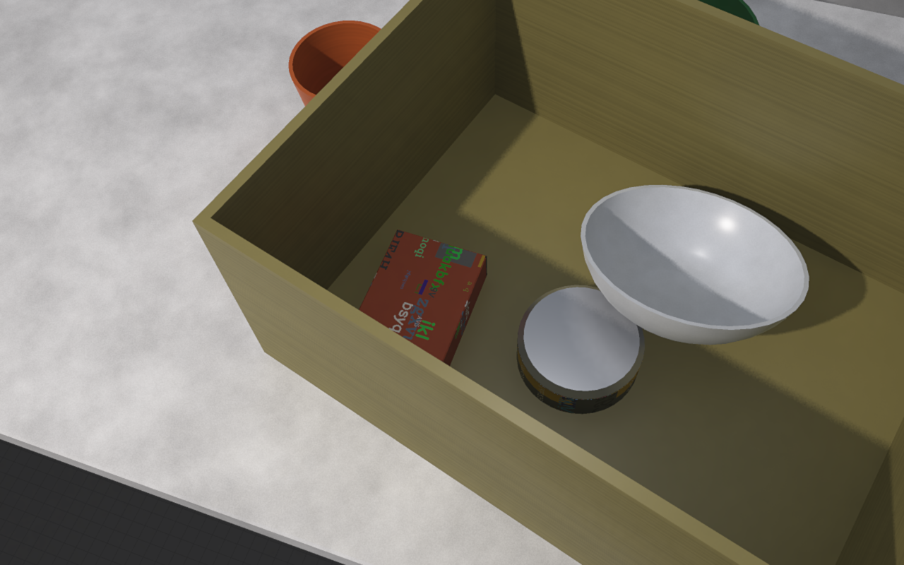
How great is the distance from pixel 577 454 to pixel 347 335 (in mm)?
140

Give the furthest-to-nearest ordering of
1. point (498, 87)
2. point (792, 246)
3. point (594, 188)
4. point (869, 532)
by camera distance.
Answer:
point (498, 87), point (594, 188), point (792, 246), point (869, 532)

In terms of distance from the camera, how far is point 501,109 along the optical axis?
0.715 meters

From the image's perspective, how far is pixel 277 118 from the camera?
0.725 meters

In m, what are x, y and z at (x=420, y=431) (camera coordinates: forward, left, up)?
(0.520, 0.019, -0.091)

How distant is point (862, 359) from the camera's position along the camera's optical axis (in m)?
0.590

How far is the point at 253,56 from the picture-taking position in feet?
2.499

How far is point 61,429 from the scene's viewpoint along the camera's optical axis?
1.944ft

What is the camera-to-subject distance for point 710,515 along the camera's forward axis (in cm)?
54.1

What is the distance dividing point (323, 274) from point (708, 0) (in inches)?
15.79

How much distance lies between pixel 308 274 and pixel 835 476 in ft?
1.235

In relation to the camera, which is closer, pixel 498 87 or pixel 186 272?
pixel 186 272

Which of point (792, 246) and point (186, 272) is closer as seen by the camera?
point (792, 246)

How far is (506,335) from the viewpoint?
2.003 feet

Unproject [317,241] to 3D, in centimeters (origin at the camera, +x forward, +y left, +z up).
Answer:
(58.6, 9.3, 2.8)

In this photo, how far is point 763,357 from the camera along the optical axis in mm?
594

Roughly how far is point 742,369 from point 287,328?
31.1 centimetres
